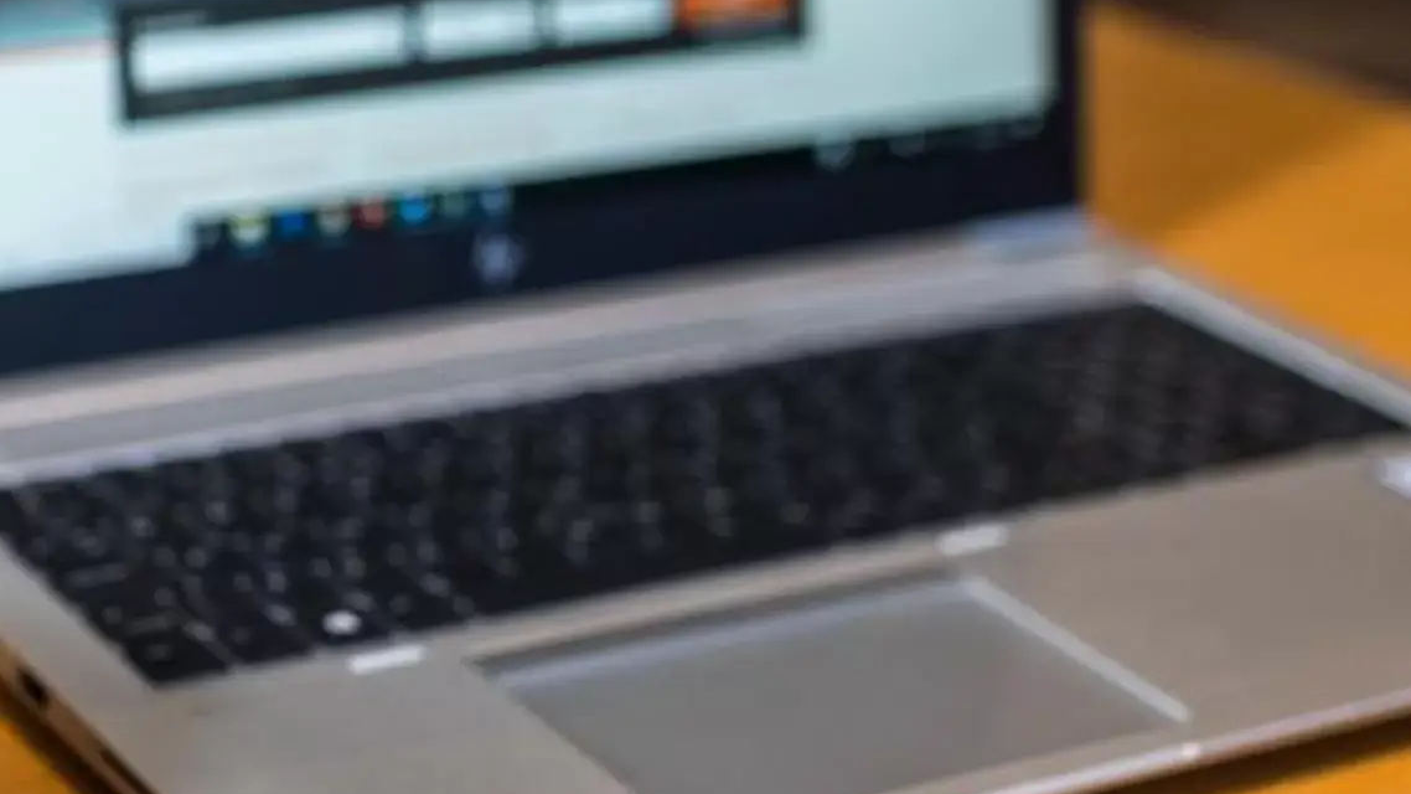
Input: Need depth of the laptop keyboard from the camera.
Output: 1098 mm.
Input: Work out how far the laptop at pixel <532, 107> is from the camera's viewpoint.
Output: 1184 mm.
Input: Estimate the distance between the camera and the spot at pixel <973, 792>.
Output: 979 mm.
Input: Say the depth of the spot at pixel <1107, 526>.
Output: 1092 mm.
Input: i need the depth for the spot at pixel <1189, 527>
Output: 1093 mm.
